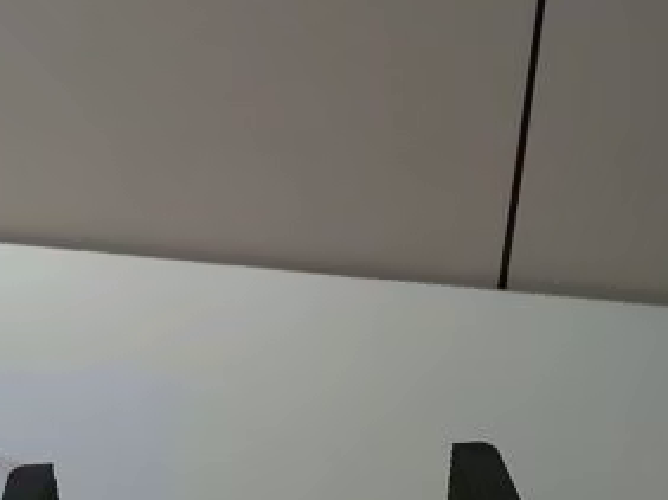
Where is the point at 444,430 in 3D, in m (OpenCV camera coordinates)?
(0.051, 0.085, 0.451)

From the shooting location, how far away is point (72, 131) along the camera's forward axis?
564 mm

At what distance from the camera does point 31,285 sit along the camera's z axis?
52.4cm

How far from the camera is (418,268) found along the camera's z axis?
0.582 meters

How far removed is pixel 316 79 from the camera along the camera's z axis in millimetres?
544

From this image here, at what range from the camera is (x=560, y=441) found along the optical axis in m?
0.451

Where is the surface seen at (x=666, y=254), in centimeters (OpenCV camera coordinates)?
(19.4, 0.3, 57.1)

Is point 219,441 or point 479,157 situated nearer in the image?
point 219,441

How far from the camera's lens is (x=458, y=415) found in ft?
1.511

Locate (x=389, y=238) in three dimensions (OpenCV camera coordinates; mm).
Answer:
(33, -7, 577)

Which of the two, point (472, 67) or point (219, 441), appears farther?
point (472, 67)

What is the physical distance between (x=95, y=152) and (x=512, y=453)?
30.5cm

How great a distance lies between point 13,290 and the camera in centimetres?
51.7

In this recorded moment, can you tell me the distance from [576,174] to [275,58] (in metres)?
0.187

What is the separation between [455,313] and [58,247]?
0.839 feet

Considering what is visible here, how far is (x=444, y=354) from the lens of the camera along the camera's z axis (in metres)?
0.507

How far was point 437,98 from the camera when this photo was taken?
54.5 cm

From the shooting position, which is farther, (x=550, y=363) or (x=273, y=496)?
(x=550, y=363)

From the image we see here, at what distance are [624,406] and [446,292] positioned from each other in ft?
0.413

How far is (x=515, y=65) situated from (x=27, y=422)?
32.6 cm

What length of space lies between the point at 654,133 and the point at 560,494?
22.8 centimetres
